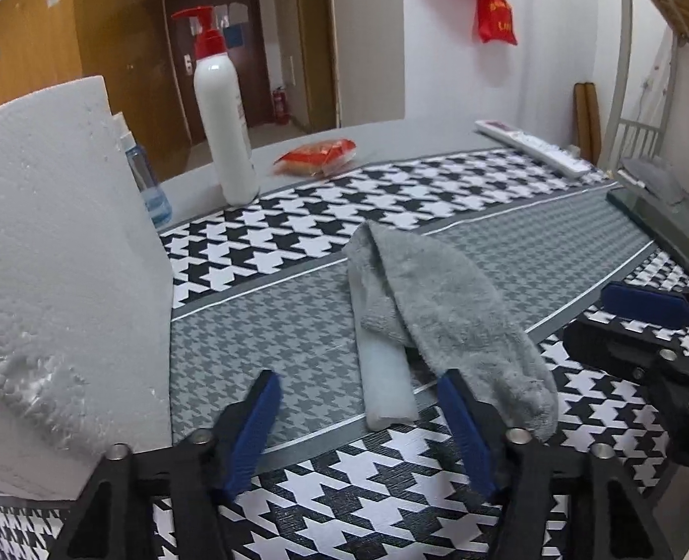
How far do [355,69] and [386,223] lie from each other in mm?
1678

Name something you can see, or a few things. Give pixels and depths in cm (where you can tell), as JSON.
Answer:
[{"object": "big white foam block", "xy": [49, 265]}, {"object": "grey sock", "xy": [437, 306], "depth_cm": 14.7}, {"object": "pale flat strip", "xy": [387, 381], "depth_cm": 13.2}]

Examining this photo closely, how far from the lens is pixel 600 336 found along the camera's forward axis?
0.287ft

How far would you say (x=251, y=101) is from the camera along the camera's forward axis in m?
3.118

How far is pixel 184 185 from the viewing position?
1.143ft

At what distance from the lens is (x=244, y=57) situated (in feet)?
8.946

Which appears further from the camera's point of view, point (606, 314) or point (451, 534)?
point (606, 314)

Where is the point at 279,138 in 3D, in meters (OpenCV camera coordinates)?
(-0.652, -1.412, 2.822)

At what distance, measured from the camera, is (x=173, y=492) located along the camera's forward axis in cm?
5.1

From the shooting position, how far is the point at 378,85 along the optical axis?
1308 millimetres

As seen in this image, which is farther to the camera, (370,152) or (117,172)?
(370,152)

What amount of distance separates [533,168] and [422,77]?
1088 millimetres

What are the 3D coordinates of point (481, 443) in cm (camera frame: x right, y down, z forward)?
(3.7, 4.5, 7.0)

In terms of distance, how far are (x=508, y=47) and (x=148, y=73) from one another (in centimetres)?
235.1

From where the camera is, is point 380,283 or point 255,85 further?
point 255,85

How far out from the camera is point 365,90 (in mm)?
1459

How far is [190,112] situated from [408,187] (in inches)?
145.68

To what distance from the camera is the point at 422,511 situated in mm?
96
